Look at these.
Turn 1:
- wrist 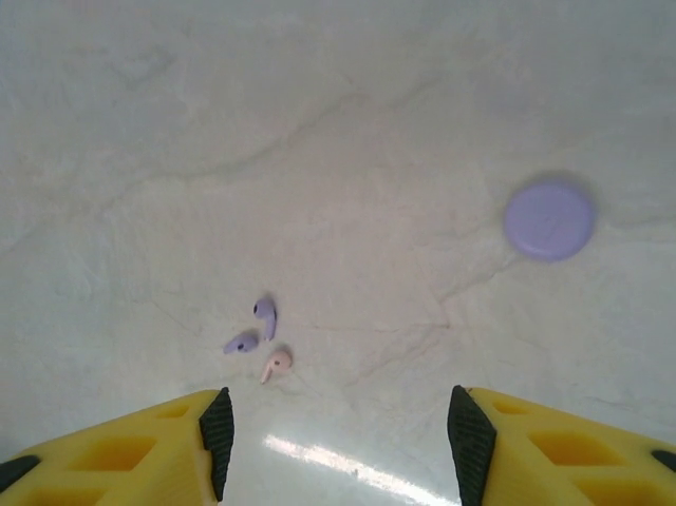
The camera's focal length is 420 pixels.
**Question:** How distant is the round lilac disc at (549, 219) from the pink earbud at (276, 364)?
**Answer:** 21.3 centimeters

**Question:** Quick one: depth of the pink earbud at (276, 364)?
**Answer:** 31.7 centimeters

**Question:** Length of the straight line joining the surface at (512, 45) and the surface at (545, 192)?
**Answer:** 11.0 centimeters

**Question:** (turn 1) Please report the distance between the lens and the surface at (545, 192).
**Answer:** 24.8 centimeters

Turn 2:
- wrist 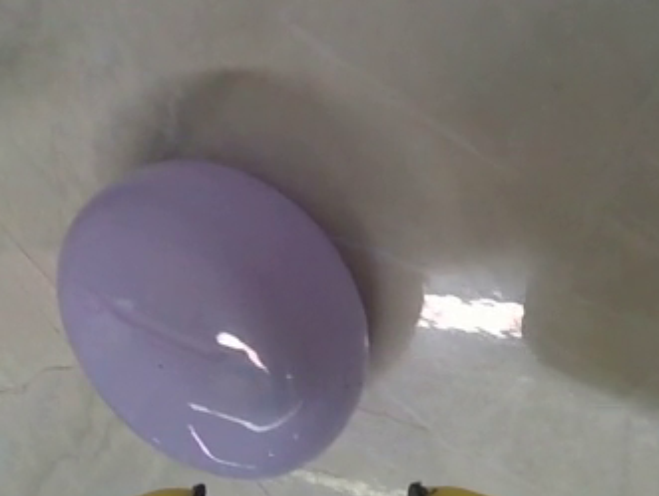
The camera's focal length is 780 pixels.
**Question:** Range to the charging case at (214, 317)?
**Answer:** 9.9 centimeters

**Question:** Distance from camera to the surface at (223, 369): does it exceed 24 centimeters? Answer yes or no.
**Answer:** no

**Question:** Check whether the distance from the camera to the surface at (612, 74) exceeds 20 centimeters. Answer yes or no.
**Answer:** no

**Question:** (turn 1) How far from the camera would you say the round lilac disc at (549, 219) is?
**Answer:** 24.4 centimeters

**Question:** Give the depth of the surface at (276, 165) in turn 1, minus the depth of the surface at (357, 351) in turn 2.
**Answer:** 23.6 centimeters

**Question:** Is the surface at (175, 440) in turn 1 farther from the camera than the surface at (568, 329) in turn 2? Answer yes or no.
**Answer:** no

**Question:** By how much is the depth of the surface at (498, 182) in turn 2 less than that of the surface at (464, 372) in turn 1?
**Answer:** 17.5 centimeters

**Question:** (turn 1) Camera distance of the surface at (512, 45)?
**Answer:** 27.9 centimeters

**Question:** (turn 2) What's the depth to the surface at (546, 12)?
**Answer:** 8.3 centimeters

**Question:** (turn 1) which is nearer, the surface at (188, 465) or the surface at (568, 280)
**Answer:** the surface at (188, 465)

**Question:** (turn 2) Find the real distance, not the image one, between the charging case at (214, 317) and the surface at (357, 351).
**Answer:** 2.0 centimeters

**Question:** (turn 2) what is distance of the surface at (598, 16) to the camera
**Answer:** 8.1 centimeters

